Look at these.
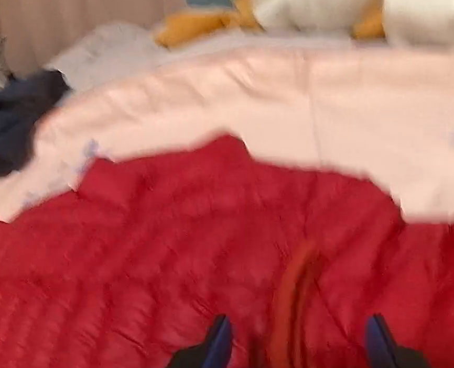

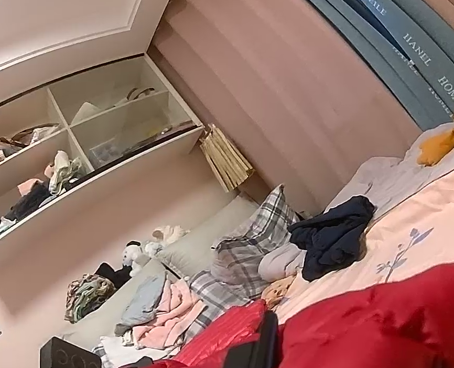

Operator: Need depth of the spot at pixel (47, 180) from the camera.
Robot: 1717 mm
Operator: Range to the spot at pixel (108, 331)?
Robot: 1267 mm
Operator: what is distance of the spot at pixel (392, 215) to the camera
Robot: 821 mm
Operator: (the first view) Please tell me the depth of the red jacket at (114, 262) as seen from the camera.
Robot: 227 mm
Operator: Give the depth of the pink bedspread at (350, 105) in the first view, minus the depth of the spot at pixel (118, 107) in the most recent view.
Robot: -1591 mm
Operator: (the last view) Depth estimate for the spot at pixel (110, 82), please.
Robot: 2175 mm
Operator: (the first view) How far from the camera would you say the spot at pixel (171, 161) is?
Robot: 312 mm
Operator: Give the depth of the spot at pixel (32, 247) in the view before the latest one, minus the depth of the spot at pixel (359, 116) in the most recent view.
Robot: -1268 mm
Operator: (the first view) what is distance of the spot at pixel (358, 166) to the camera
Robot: 279 mm
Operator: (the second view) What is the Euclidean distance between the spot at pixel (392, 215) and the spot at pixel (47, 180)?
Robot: 1785 mm
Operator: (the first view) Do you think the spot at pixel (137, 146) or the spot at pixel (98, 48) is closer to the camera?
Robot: the spot at pixel (137, 146)
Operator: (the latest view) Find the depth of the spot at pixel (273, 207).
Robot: 1678 mm
